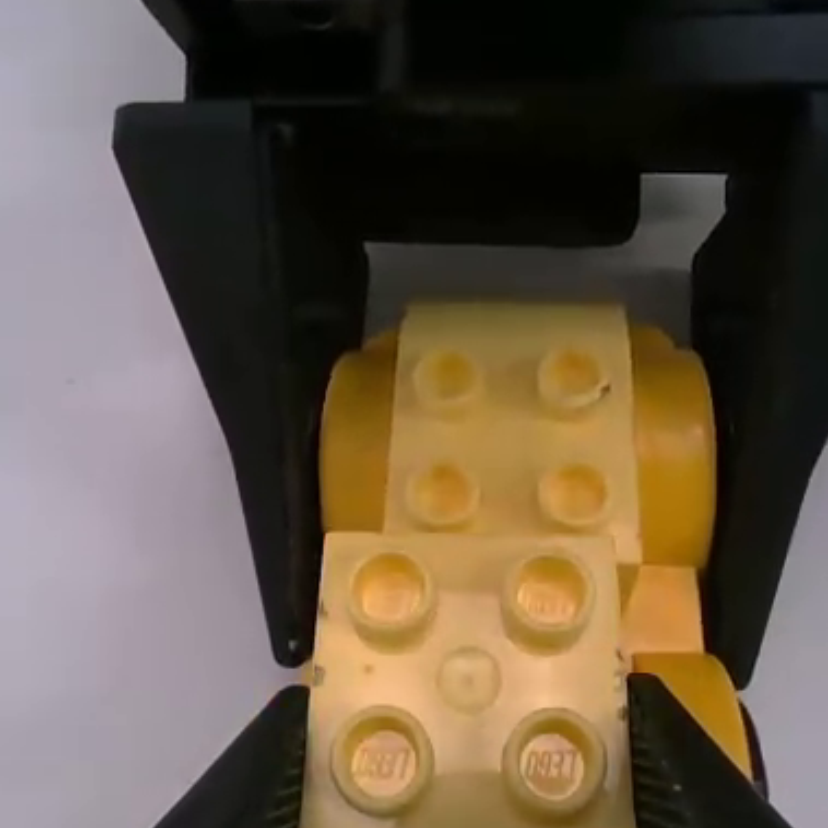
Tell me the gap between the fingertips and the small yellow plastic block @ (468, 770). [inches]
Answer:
About 0.5 in.
